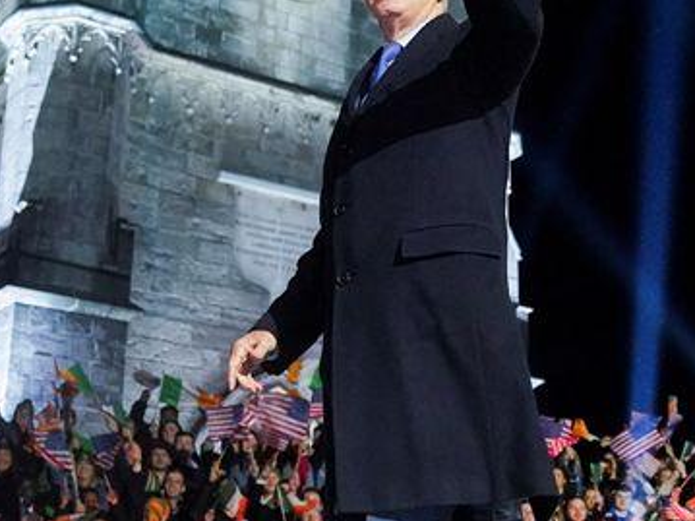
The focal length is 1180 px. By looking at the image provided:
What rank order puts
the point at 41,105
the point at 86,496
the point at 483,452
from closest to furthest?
1. the point at 483,452
2. the point at 86,496
3. the point at 41,105

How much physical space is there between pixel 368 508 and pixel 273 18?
19.4 meters

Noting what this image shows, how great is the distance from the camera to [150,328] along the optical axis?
1859 cm

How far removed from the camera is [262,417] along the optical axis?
522 inches

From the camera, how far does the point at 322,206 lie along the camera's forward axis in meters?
3.15

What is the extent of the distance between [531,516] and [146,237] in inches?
414

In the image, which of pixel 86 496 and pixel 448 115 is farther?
pixel 86 496

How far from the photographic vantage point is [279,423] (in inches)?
516

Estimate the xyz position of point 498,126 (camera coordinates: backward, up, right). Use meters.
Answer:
(-2.92, 0.33, 0.38)

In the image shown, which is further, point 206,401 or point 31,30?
point 31,30

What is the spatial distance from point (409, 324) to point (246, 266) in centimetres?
1740

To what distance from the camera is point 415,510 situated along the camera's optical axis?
2.60 meters

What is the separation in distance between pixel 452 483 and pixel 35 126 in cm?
1690

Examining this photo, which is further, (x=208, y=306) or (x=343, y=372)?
(x=208, y=306)

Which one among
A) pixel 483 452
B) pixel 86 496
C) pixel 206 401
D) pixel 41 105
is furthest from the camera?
pixel 41 105

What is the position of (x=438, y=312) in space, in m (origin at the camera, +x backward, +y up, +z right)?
(-2.69, -0.12, 0.21)

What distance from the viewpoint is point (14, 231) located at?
58.5ft

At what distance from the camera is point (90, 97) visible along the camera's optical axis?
18803 millimetres

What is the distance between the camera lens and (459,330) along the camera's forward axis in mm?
2671

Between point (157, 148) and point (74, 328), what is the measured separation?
11.9 feet

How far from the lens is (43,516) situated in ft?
34.6

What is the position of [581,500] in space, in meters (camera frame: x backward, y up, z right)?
(-10.69, -2.21, 2.16)

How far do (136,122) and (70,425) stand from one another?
23.0 ft
